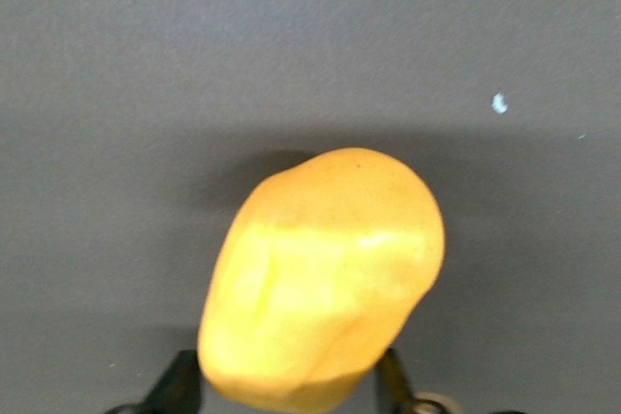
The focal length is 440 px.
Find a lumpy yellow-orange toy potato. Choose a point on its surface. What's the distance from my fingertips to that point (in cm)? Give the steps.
Where the fingertips would meet: at (288, 387), depth ≈ 16.4 cm
Lumpy yellow-orange toy potato: at (331, 257), depth ≈ 11.5 cm
Forward = object depth - fingertip depth = 11.5 - 16.4 = -4.9 cm
Right of the fingertips ≈ 1.4 cm
Down from the fingertips ≈ -5.3 cm
Straight-line distance = √(forward² + right² + down²) = √((-4.9)² + 1.4² + (-5.3)²) = 7.4 cm
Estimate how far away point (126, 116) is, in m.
0.147
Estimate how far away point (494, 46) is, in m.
0.143
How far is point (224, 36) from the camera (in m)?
0.140
